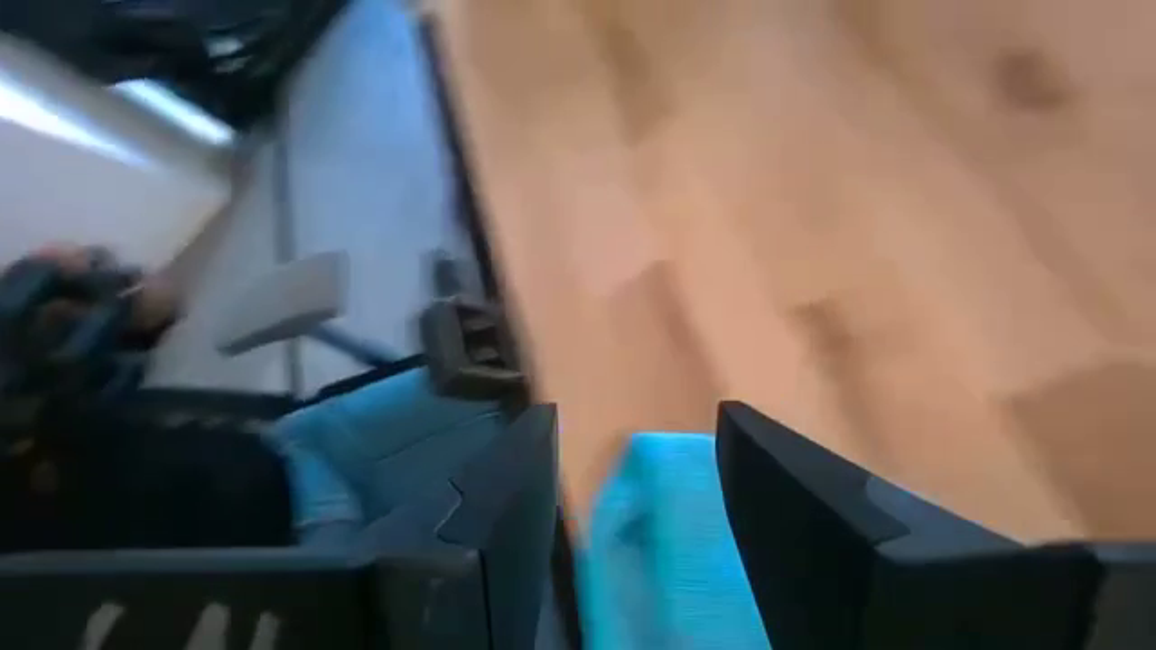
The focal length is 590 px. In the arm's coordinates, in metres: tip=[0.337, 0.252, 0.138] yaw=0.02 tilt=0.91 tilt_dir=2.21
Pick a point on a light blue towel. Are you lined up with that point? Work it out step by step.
Light blue towel: pixel (669, 602)
Going straight down, the gripper lands at: (845, 478)
Gap right in the picture ≈ -0.072 m
Gap up in the picture ≈ -0.047 m
Picture right, in the arm's axes = (cos(yaw), sin(yaw)) = (cos(0.02), sin(0.02)) = (1.000, 0.020)
Picture up, in the arm's axes = (-sin(yaw), cos(yaw)) = (-0.020, 1.000)
Move = gap right × picture right + gap up × picture up = -0.072 × (1.000, 0.020) + (-0.047) × (-0.020, 1.000) = (-0.071, -0.048) m
New position = tip + move = (0.337, 0.252) + (-0.071, -0.048) = (0.266, 0.204) m
Distance to move = √((-0.071)² + (-0.048)²) = 0.086 m
Lined up (within 0.02 m)? 0.086 ≥ 0.02, so no
